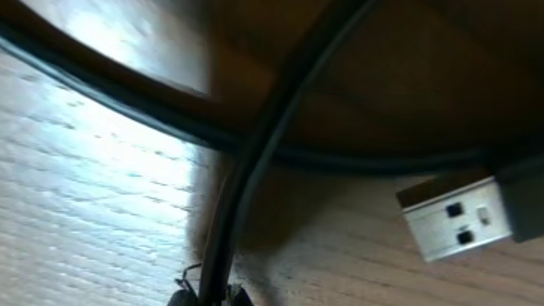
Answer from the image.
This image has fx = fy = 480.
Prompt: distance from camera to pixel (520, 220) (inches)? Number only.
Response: 2.8

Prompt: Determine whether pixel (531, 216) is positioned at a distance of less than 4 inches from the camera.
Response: Yes

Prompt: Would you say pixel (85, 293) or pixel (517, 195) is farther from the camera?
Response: pixel (85, 293)

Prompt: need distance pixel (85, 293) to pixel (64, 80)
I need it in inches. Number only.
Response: 2.3

